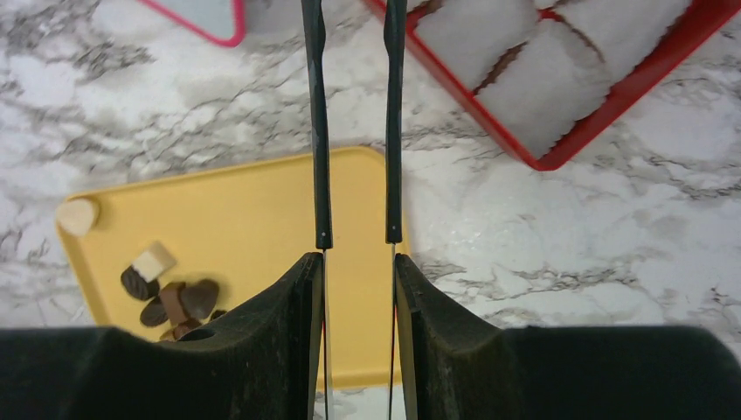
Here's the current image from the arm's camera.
Imagine looking back at the camera from the far side of the scene. Would the marble at (598,242) be on your left or right compared to the brown chocolate at (153,317)? Answer: left
Scanning the photo from the right edge inward, does the brown chocolate at (153,317) show up earlier than the marble at (598,242)? Answer: no
Once the photo is flipped left to right, which side of the frame holds the tray at (227,216), right or left? Answer: right
Because of the tray at (227,216), which side of the frame is the safe lane, left or right? Answer: right
